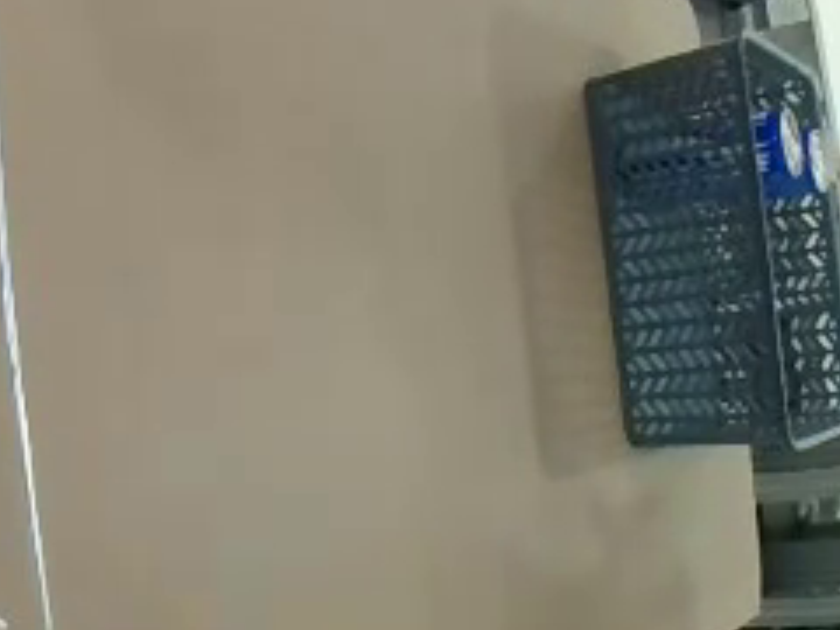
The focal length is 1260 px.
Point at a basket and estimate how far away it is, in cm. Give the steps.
Position in the image: (729, 285)
Opposite edges: (700, 49), (747, 442)
Size in pixels = √((747 - 700)² + (442 - 49)²) = 396 px
True size ≈ 28.3 cm
Depth = focal length · true size / size in pixels = 1260 · 28.3 / 396 = 90.0 cm
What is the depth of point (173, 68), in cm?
52.9
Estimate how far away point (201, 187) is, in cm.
54.4
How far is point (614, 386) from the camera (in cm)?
90.8
